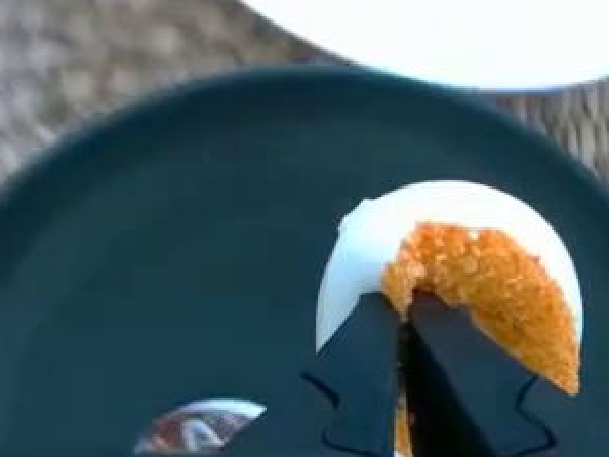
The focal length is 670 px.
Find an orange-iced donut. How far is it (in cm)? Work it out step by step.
Pixel: (466, 292)
Endpoints: (332, 252), (580, 298)
Size in pixels = √((580 - 332)² + (298 - 252)²) = 252 px
Physical size ≈ 4.3 cm
Distance = focal length × physical size / size in pixels = 670 × 4.3 / 252 = 11.4 cm
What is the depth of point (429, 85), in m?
0.153
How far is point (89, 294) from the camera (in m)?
0.159
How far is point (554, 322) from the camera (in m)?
0.107
